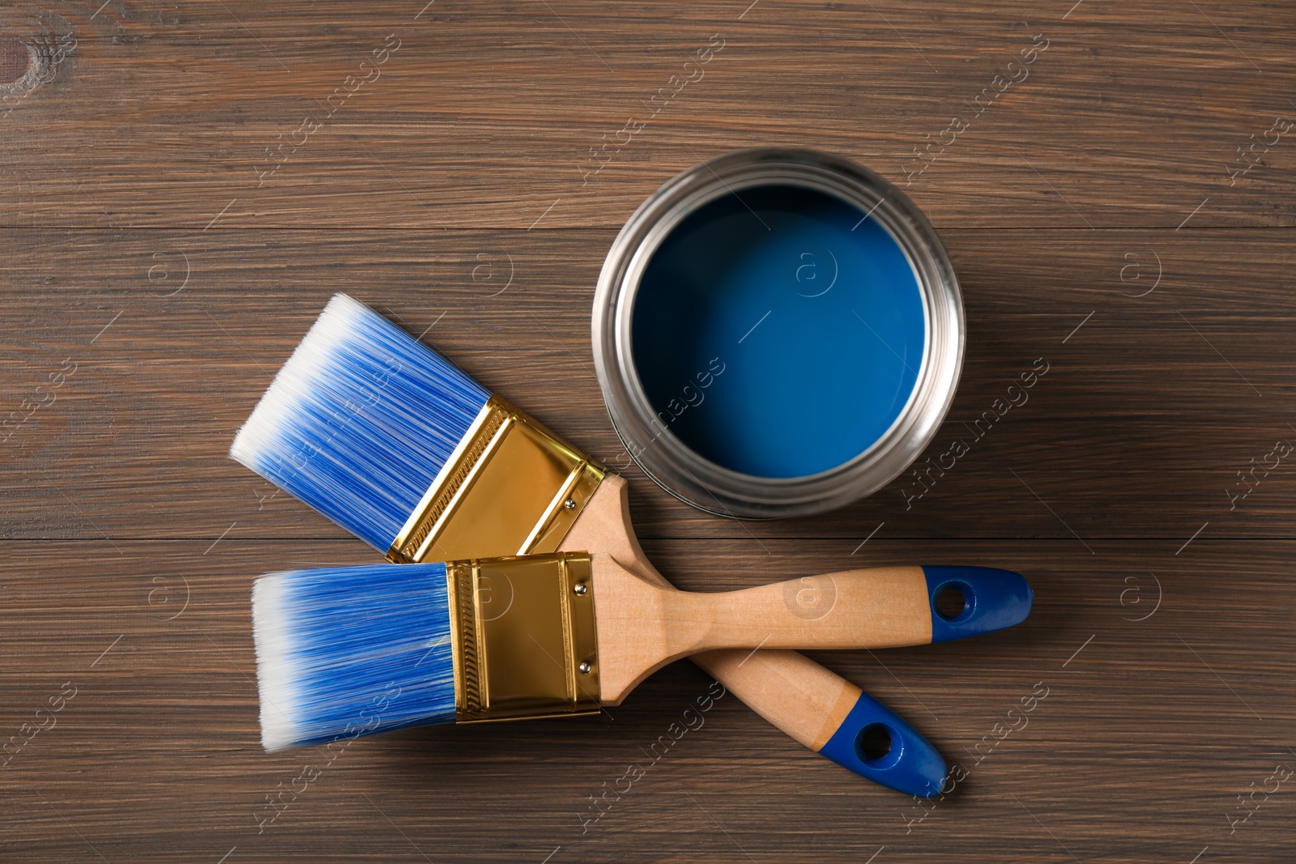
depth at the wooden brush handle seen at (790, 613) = 351 millimeters
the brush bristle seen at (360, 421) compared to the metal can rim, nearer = the metal can rim
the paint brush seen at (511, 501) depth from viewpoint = 359 millimeters
